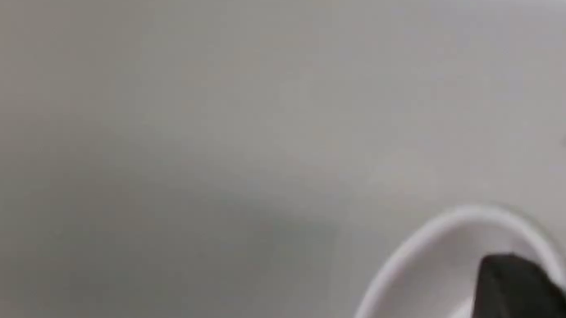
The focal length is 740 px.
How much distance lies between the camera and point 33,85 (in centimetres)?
19.4

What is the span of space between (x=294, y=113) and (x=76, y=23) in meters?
0.061

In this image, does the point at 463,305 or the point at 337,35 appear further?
the point at 337,35

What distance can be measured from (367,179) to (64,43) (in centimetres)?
8.6

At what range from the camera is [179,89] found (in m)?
0.190

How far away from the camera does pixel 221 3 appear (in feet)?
0.609

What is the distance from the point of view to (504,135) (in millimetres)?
184

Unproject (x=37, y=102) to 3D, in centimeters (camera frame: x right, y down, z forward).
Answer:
(-6.4, -1.5, 19.4)

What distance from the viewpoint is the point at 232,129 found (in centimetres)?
19.0

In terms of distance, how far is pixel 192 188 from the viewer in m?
0.193

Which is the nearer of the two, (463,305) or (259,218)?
(463,305)

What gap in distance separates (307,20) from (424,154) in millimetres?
44

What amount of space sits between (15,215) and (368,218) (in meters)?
0.093

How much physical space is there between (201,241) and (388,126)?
57 millimetres

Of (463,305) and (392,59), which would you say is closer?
(463,305)

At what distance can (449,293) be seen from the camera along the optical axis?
139 mm

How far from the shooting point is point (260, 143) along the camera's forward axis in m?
0.190

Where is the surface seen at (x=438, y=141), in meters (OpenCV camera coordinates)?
(0.039, -0.004, 0.186)

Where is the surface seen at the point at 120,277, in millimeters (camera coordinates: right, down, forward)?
(-43, 31, 198)

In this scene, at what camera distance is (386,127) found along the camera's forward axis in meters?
0.186

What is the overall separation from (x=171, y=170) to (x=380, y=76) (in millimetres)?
59
